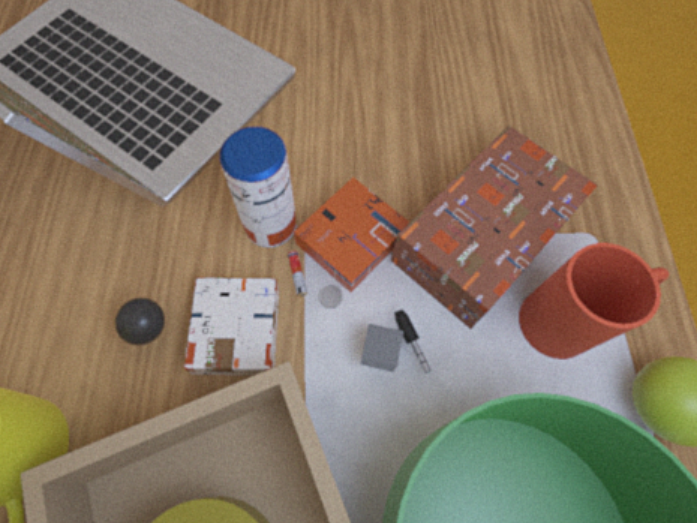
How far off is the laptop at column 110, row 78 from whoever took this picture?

0.564 m

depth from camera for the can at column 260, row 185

0.387 m

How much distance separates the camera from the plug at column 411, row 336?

0.460 m

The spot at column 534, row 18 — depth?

0.632 m

